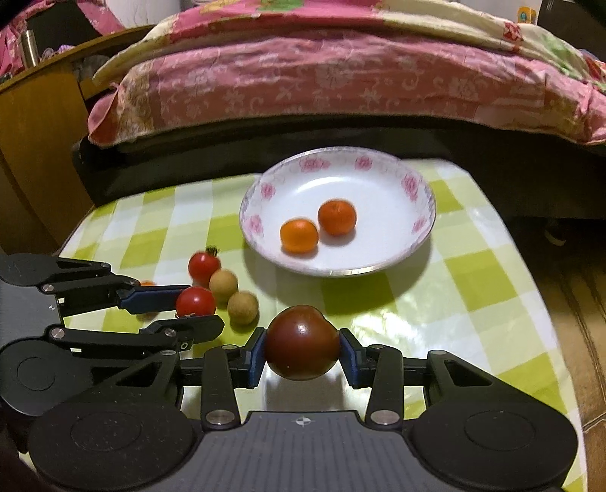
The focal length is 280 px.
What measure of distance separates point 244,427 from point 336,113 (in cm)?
33.5

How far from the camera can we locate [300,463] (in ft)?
0.142

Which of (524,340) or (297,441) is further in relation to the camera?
(524,340)

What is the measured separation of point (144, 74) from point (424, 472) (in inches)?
17.97

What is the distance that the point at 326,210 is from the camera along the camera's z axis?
24.5 cm

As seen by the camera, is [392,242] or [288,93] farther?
[288,93]

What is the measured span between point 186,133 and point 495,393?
40.7 cm

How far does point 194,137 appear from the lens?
33.1cm

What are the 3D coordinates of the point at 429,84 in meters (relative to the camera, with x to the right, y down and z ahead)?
(0.150, -0.219, 0.261)

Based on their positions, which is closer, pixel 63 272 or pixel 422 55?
pixel 63 272

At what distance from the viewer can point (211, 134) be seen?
0.328 metres

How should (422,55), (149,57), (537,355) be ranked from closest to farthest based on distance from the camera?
(537,355), (422,55), (149,57)

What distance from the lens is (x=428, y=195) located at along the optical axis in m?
0.238

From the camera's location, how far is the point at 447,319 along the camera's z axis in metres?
0.195

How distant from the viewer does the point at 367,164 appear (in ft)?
0.978

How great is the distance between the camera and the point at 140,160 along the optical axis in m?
0.337

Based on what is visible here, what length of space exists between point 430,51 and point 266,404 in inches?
15.75

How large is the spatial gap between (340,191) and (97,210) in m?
0.378

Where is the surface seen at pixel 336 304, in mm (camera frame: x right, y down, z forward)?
(25, 29, 221)

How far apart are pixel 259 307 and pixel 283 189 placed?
0.140 m

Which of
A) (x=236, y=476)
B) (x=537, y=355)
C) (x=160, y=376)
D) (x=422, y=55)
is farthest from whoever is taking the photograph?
(x=422, y=55)

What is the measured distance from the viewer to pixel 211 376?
7.5 centimetres

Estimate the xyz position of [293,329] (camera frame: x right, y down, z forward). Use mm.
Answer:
(-5, 28, 124)
